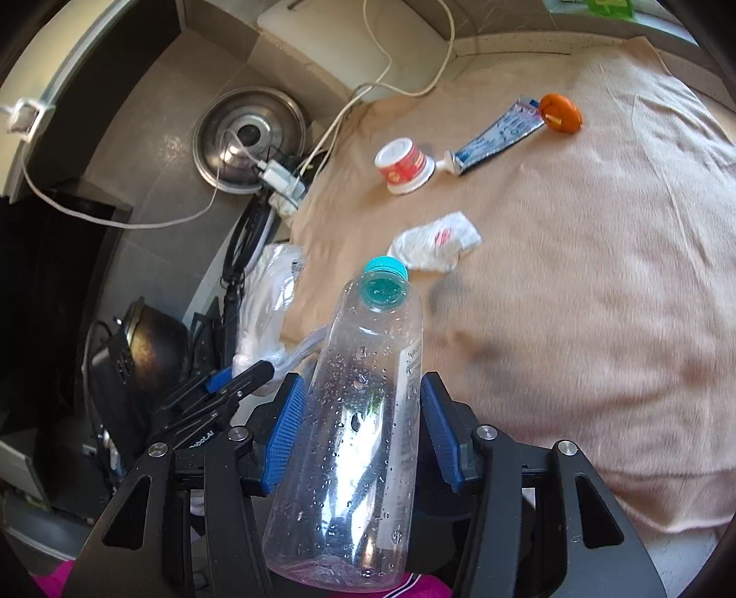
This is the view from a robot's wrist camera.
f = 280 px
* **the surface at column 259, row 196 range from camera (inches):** 25
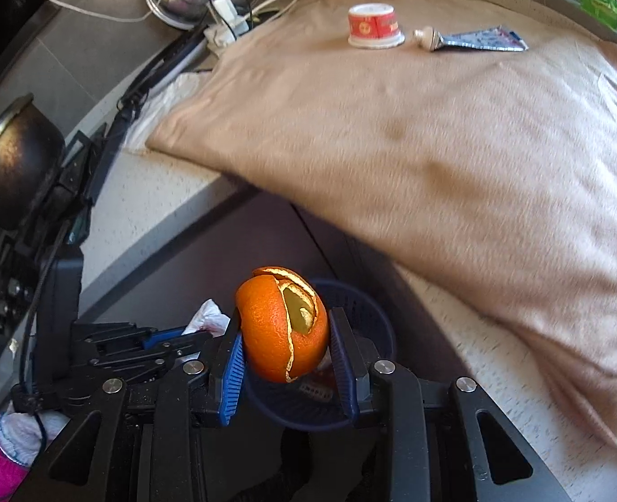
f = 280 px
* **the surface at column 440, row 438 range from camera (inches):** 2
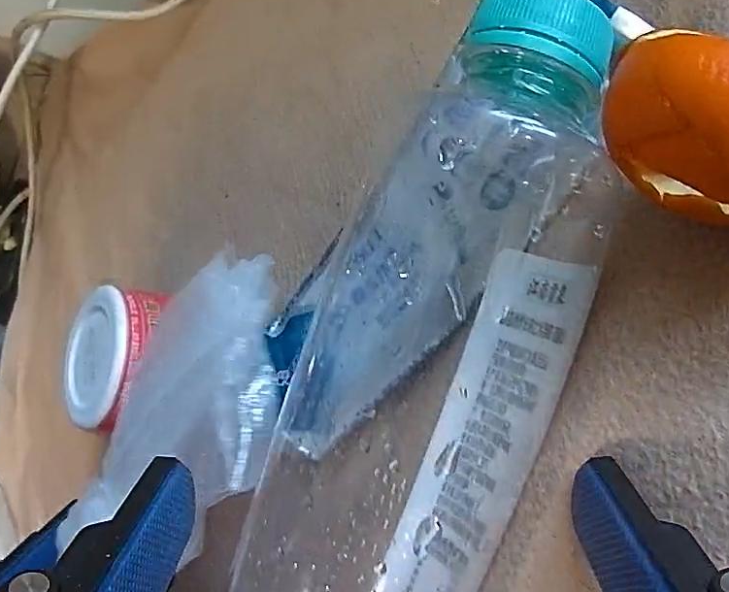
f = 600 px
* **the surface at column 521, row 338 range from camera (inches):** 5
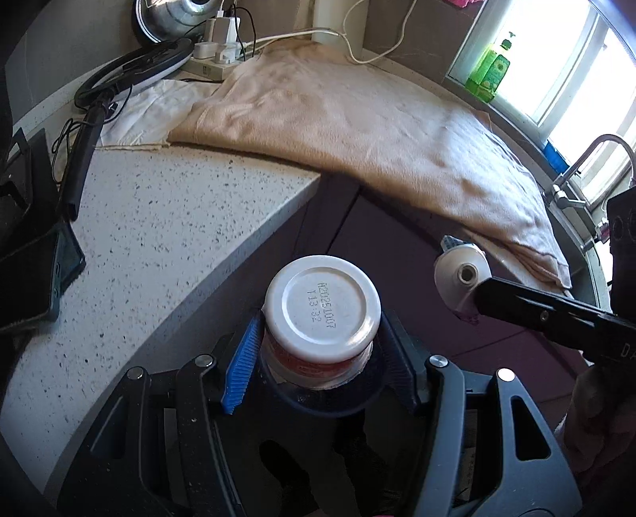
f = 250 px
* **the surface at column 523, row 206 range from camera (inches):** 11
